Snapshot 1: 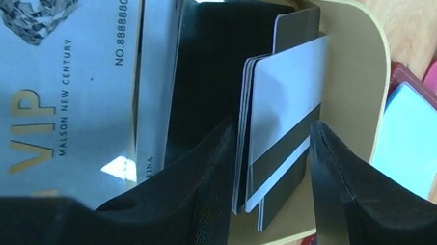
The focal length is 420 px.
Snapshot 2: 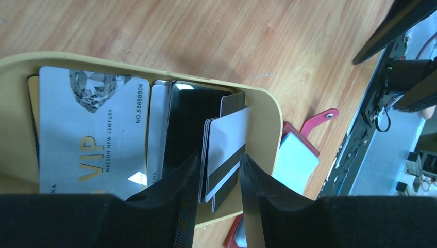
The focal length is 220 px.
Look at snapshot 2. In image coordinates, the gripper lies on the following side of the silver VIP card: right.
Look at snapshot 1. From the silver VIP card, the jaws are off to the right as seen in the photo.
